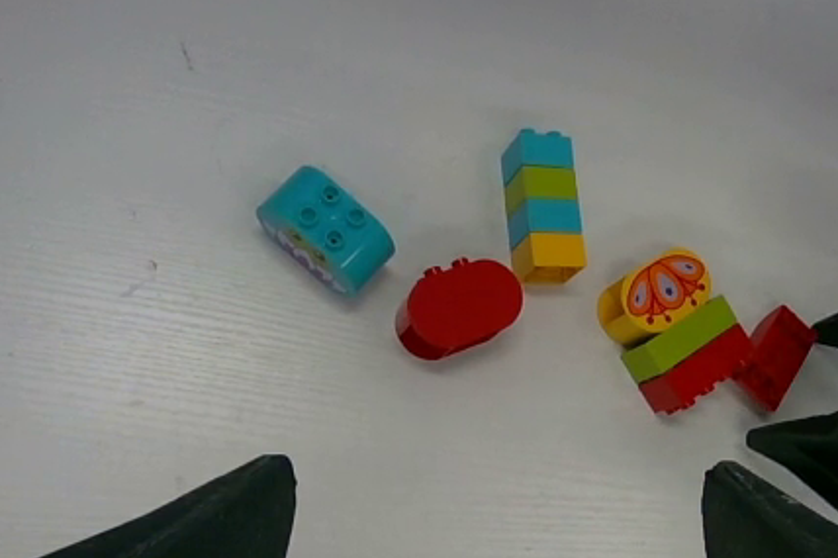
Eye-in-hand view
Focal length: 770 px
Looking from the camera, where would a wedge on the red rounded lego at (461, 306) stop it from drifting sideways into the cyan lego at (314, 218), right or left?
Left.
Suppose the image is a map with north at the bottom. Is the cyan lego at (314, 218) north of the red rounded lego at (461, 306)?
No.
